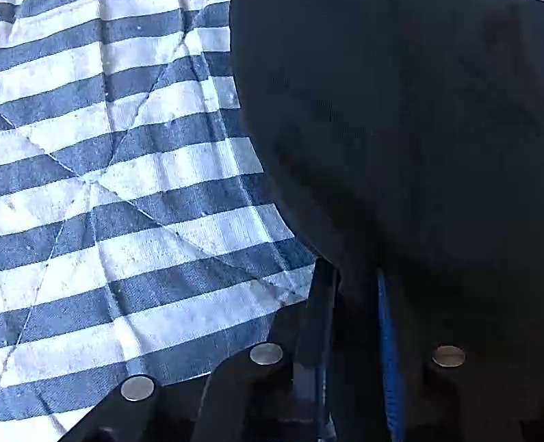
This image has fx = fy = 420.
[request] Do you think pixel <125, 439> or pixel <510, 94> is closer to the camera?
[reply] pixel <125, 439>
[request] Do you think pixel <523, 217> or pixel <304, 313> is closer to the camera?
[reply] pixel <304, 313>
[request] Is the gap between the camera and pixel <332, 134> smaller than 11 inches?
[reply] yep
